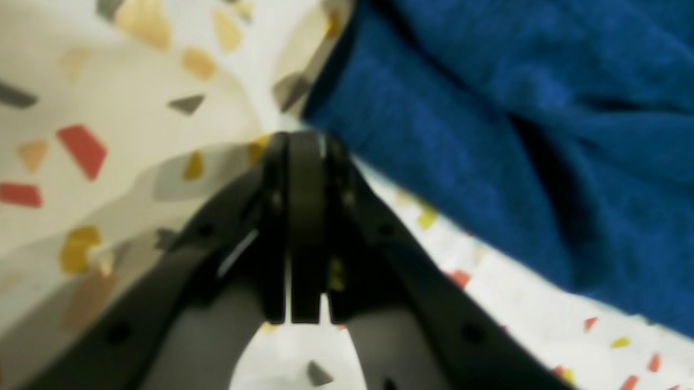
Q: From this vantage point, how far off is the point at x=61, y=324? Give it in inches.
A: Maybe 4.0in.
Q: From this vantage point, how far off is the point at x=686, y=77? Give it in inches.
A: Maybe 6.8in.
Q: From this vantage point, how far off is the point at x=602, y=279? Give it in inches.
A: Maybe 6.7in.
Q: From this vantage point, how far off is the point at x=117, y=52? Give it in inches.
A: Maybe 4.2in.
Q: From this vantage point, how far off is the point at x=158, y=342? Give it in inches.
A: Maybe 2.4in.
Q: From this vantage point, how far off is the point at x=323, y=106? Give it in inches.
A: Maybe 5.0in.
